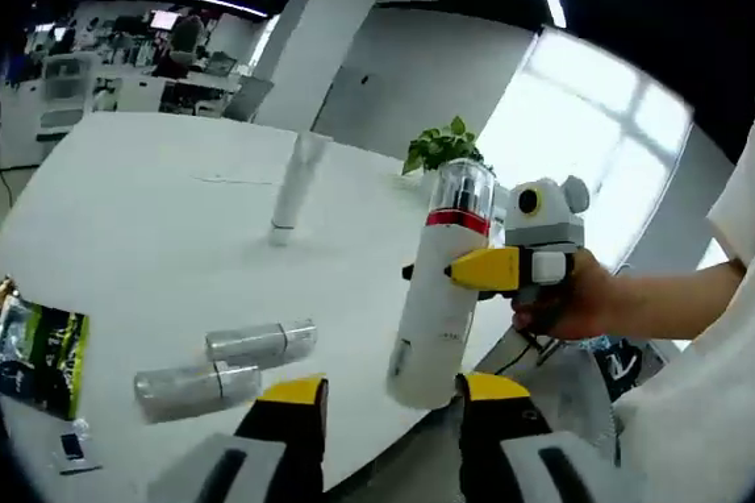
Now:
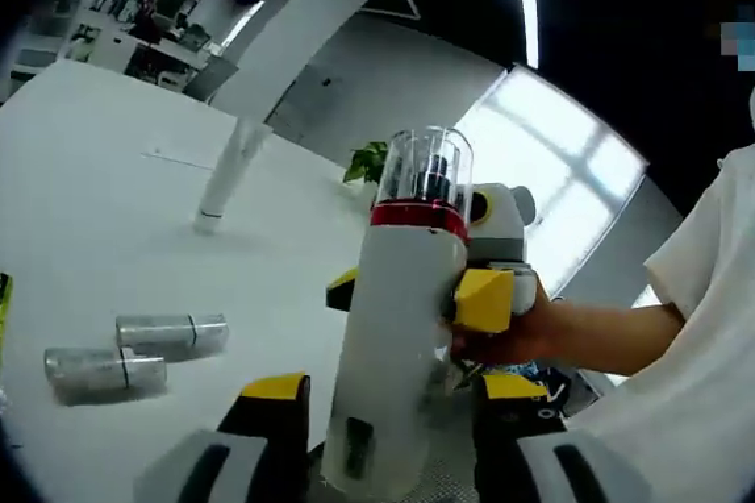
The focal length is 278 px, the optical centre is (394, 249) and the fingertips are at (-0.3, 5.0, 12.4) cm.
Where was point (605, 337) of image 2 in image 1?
[670, 301]
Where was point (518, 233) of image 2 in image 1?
[566, 218]
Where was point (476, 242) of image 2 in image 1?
[531, 231]
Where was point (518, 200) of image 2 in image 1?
[569, 191]
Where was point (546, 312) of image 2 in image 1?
[604, 286]
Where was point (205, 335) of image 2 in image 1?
[295, 339]
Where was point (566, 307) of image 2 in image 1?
[625, 278]
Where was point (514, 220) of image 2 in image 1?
[562, 208]
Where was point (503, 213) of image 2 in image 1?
[551, 204]
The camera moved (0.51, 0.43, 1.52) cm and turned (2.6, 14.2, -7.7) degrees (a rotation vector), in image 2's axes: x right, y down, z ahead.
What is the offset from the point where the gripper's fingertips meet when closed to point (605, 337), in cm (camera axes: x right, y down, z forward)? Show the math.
In image 1: (670, 301)
Lens distortion: too large to triangulate
Depth ≈ 20.0 cm
Right of the camera ≈ 20.3 cm
Down from the camera ≈ 8.4 cm
Offset = (right, down, depth) − fingertips = (20.3, 8.4, 20.0) − (-0.3, 5.0, 12.4) = (20.6, 3.4, 7.6) cm
Between the fingers? no
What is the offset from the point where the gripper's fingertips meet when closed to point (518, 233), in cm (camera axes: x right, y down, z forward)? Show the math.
In image 1: (566, 218)
Lens distortion: too large to triangulate
Depth ≈ 19.2 cm
Right of the camera ≈ 9.3 cm
Down from the camera ≈ -1.2 cm
Offset = (right, down, depth) − fingertips = (9.3, -1.2, 19.2) − (-0.3, 5.0, 12.4) = (9.6, -6.2, 6.8) cm
Between the fingers? no
